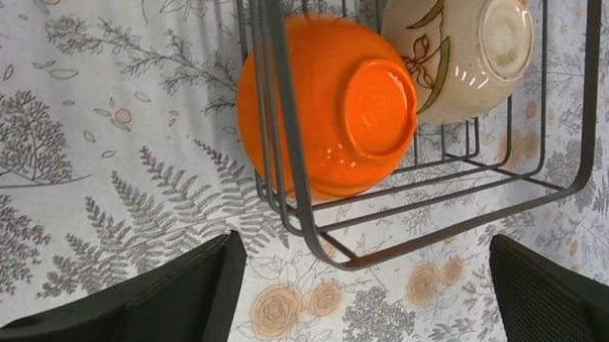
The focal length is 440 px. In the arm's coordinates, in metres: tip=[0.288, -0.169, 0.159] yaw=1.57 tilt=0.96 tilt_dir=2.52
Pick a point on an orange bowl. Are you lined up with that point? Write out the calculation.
Orange bowl: at (353, 89)
Spot straight below the gripper: (307, 220)
Error right in the image ~ 0.049 m
Error up in the image ~ 0.057 m
Image right, in the arm's axes = (cos(yaw), sin(yaw)) = (cos(1.57), sin(1.57)) = (0.001, 1.000)
Image up, in the arm's axes = (-sin(yaw), cos(yaw)) = (-1.000, 0.001)
Move = error right * image right + error up * image up = 0.049 * (0.001, 1.000) + 0.057 * (-1.000, 0.001) = (-0.057, 0.049) m
Target = tip + move = (0.288, -0.169) + (-0.057, 0.049) = (0.231, -0.120) m
Length of the move = sqrt((-0.057)**2 + 0.049**2) = 0.075 m
Lined up (within 0.02 m)? 0.075 >= 0.02, so no
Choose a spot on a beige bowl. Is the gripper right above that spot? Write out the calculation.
Beige bowl: at (458, 27)
Spot straight below the gripper: (307, 220)
Error right in the image ~ 0.130 m
Error up in the image ~ 0.098 m
Image right, in the arm's axes = (cos(yaw), sin(yaw)) = (cos(1.57), sin(1.57)) = (0.001, 1.000)
Image up, in the arm's axes = (-sin(yaw), cos(yaw)) = (-1.000, 0.001)
Move = error right * image right + error up * image up = 0.130 * (0.001, 1.000) + 0.098 * (-1.000, 0.001) = (-0.098, 0.130) m
Target = tip + move = (0.288, -0.169) + (-0.098, 0.130) = (0.190, -0.039) m
Length of the move = sqrt((-0.098)**2 + 0.130**2) = 0.163 m
Lined up (within 0.02 m)? 0.163 >= 0.02, so no
